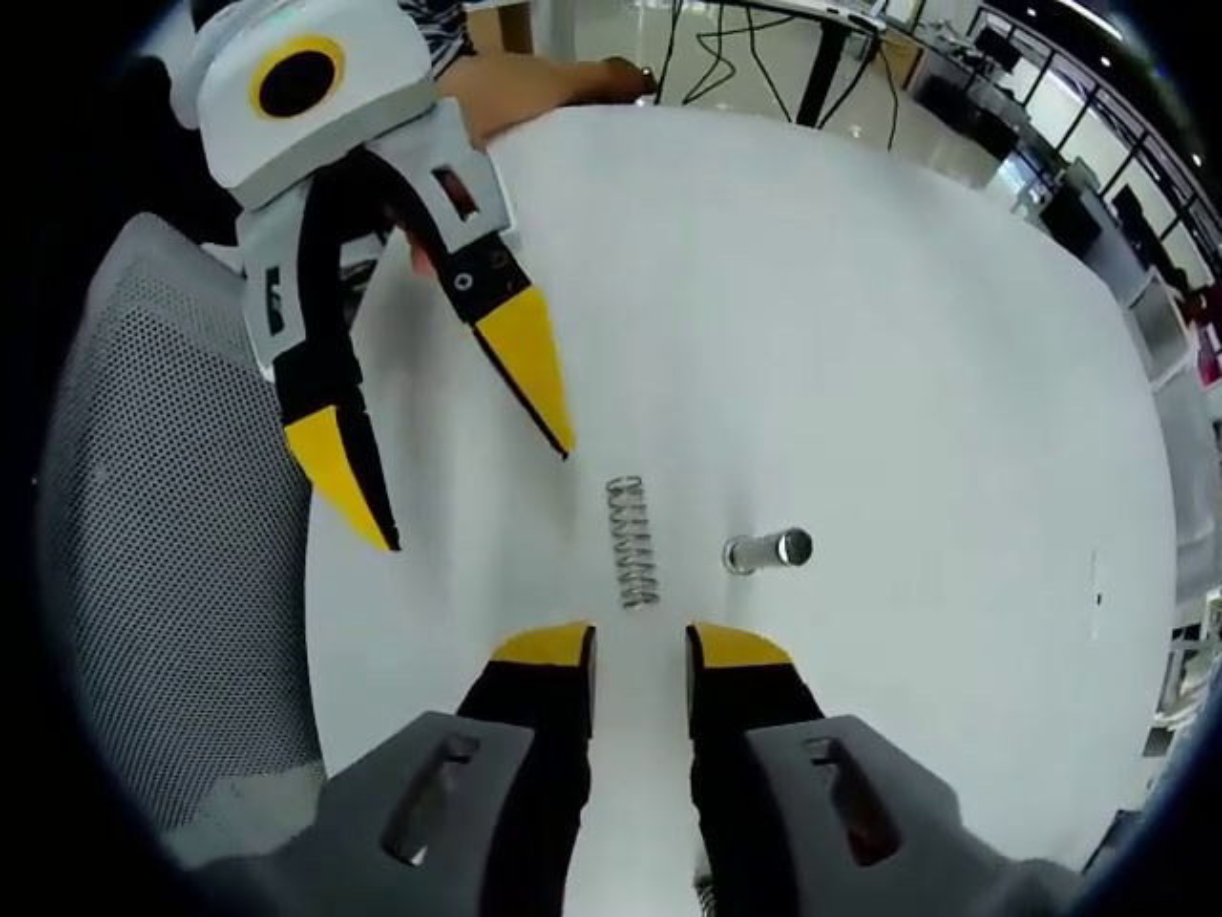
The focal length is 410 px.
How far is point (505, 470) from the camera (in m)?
0.172
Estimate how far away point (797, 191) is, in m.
0.237
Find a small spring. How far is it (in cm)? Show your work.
Location: (625, 491)
Endpoints: (623, 478), (641, 605)
Size in the image = √((641 − 623)² + (605 − 478)²) = 128 px
Real size ≈ 5.3 cm
Depth = focal length × real size / size in the image = 410 × 5.3 / 128 = 17.0 cm
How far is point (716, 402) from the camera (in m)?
0.183
